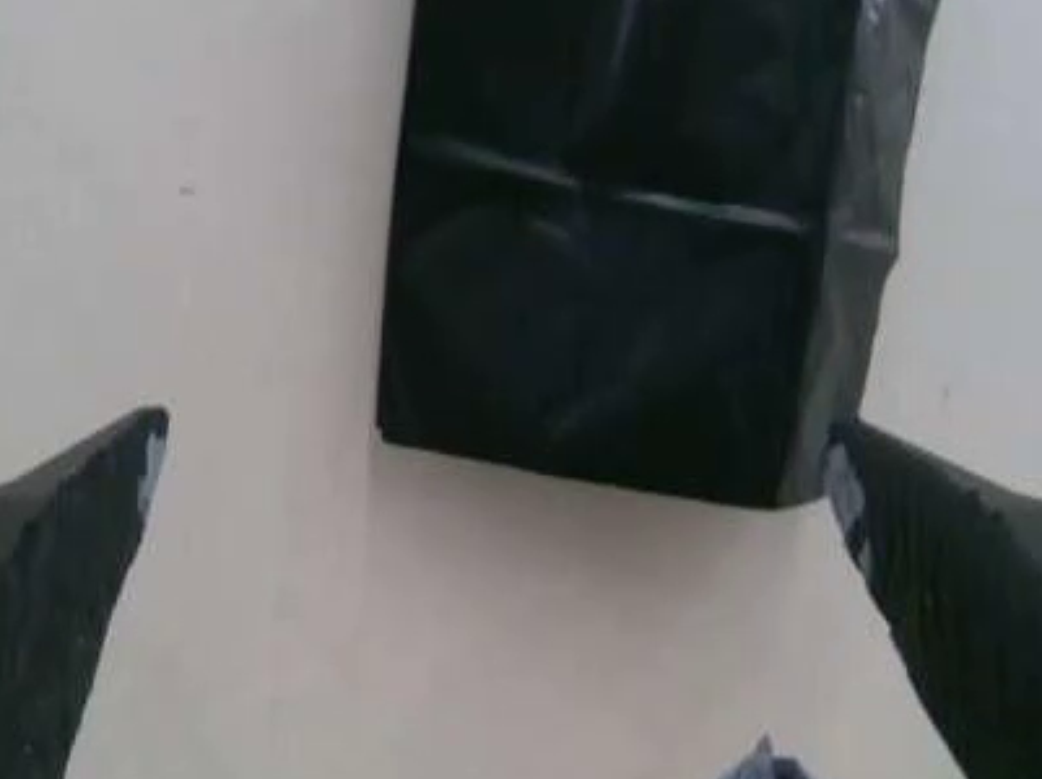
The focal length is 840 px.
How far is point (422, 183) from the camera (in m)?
0.449
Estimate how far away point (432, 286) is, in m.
0.463
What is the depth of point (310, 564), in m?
0.528
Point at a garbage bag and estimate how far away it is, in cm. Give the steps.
Location: (679, 3)
Endpoints: (403, 112), (902, 166)
Apparent size = √((902 - 403)² + (166 - 112)²) = 502 px
Real size ≈ 28.2 cm
Depth = focal length · real size / apparent size = 840 · 28.2 / 502 = 47.2 cm
